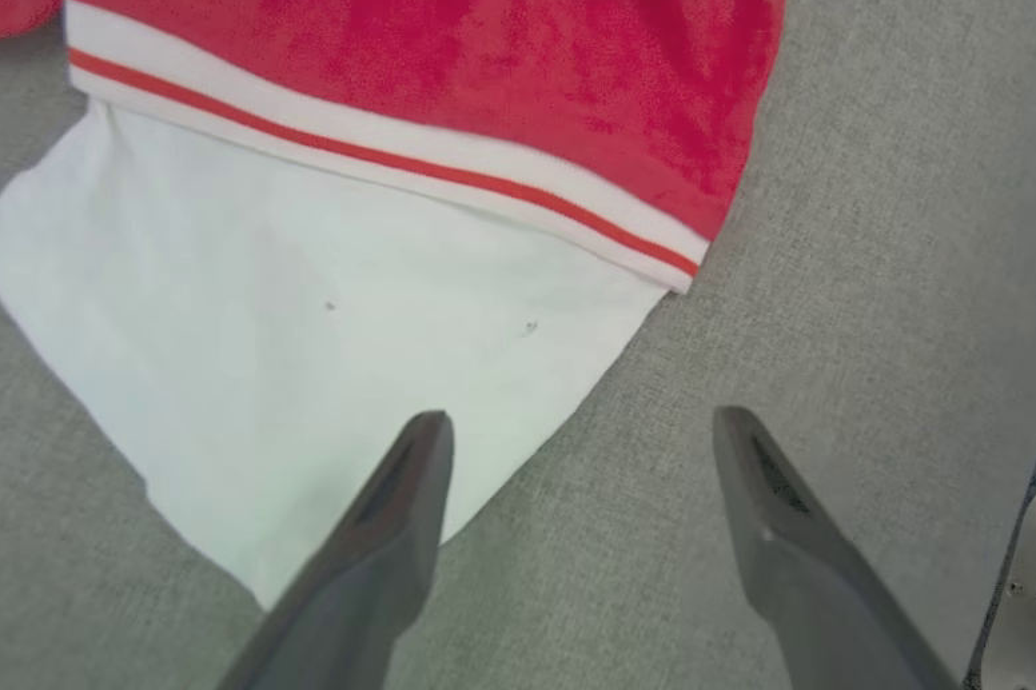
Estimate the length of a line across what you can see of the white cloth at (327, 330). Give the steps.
Real size ≈ 14.3 cm
Edge pixels: (82, 120), (503, 481)
Size in pixels = √((503 - 82)² + (481 - 120)²) = 555 px
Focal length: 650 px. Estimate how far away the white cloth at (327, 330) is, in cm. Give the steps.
Depth = focal length × real size / size in pixels = 650 × 14.3 / 555 = 16.7 cm
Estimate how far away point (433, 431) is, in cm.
9.8
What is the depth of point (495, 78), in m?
0.166
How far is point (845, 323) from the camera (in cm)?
19.4
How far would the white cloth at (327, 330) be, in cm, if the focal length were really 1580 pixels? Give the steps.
Depth = focal length × real size / size in pixels = 1580 × 14.3 / 555 = 40.7 cm
